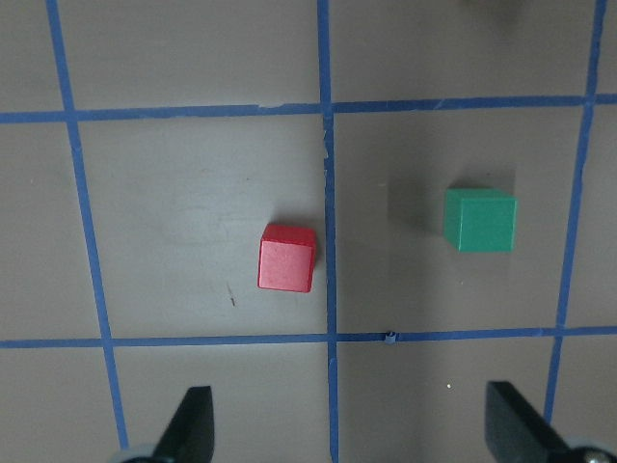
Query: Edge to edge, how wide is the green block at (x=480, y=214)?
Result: 6.2 cm
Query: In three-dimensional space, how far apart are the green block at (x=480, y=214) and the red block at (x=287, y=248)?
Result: 17.0 cm
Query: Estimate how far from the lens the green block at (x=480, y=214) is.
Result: 38.6 cm
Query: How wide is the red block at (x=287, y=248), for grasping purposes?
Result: 4.9 cm
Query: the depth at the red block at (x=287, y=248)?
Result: 39.8 cm
